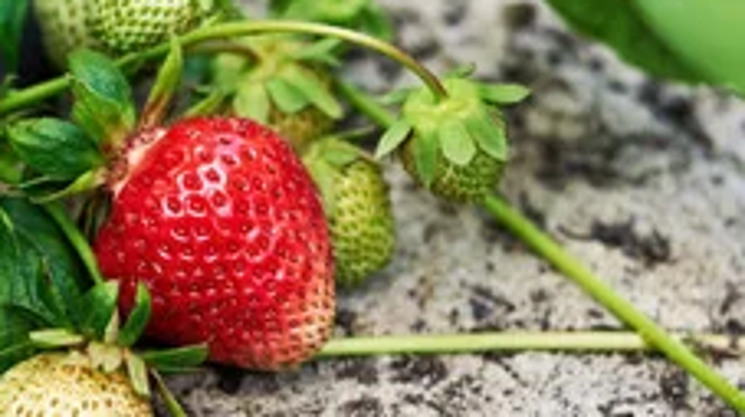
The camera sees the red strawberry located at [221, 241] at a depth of 12.8 in.
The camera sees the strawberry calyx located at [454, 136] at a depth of 13.2 in.
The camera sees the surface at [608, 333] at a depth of 13.7 in.
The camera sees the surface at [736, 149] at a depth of 14.8 in.
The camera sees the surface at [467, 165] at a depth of 13.4 in.
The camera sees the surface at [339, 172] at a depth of 13.7 in.
